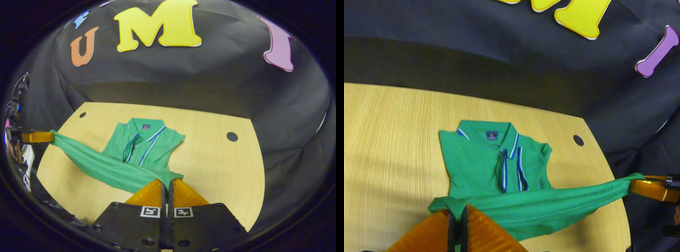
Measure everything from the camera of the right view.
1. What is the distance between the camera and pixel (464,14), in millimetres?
236 mm.
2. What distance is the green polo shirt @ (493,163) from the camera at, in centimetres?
The green polo shirt @ (493,163) sits about 34.0 cm away.
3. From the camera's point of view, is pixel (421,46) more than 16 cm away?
yes
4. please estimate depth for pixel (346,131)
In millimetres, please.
Approximately 218 mm.
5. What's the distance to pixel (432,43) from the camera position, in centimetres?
Roughly 25.4 cm from the viewpoint.
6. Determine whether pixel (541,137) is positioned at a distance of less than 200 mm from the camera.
no
